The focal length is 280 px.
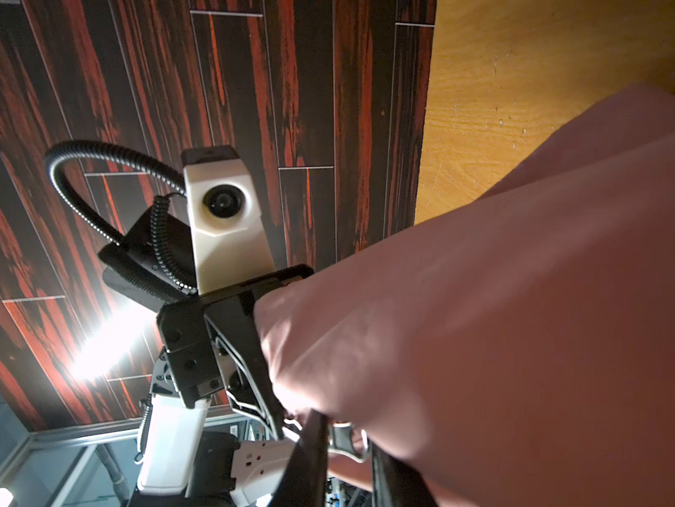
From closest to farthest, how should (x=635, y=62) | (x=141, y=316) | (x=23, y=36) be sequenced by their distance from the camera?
(x=635, y=62)
(x=23, y=36)
(x=141, y=316)

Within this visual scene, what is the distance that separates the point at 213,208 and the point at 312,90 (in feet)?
1.463

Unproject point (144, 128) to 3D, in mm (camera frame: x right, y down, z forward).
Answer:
(-335, -204, 500)

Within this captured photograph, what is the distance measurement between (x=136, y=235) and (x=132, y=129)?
39.8 centimetres

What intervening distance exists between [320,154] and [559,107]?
402 millimetres

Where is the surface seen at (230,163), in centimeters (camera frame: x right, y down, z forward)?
(-5.8, -4.6, 15.5)

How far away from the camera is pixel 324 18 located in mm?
475

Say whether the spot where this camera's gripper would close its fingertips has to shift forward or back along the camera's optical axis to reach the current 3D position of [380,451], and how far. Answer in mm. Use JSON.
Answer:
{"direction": "back", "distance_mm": 25}

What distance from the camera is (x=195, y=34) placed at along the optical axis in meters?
0.458

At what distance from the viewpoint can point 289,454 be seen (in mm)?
69

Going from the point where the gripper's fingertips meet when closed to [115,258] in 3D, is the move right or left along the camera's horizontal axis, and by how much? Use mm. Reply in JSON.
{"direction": "left", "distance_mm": 158}

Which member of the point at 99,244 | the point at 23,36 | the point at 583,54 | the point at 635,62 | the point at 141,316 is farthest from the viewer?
the point at 141,316

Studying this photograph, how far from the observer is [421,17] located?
0.494m

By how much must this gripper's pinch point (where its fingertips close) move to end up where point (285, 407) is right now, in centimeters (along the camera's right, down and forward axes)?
(-2.2, 0.6, 1.5)

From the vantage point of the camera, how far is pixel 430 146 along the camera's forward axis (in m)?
0.475

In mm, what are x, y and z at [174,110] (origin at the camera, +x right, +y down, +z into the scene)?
(-281, -233, 496)

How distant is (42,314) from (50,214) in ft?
0.720

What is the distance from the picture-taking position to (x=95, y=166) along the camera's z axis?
1.682 feet

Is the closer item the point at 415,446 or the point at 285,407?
the point at 415,446

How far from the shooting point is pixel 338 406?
84 mm

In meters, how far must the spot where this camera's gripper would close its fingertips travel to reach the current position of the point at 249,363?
0.057

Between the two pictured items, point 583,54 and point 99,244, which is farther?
point 99,244

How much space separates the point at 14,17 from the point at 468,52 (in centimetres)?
64.3

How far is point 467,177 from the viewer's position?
0.379 meters

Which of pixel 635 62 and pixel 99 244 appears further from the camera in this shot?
pixel 99 244

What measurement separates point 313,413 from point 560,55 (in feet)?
1.047

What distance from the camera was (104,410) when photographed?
0.740m
